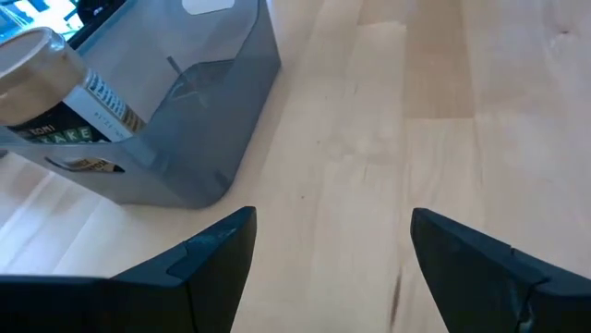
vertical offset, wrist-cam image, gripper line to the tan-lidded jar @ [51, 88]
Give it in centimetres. up 4.2
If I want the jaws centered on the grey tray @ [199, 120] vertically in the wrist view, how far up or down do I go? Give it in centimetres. up 2.2
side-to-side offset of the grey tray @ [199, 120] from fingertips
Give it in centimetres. left 6.9
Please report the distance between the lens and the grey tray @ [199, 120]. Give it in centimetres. 17.8
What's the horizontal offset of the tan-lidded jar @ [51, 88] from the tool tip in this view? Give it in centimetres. left 14.5
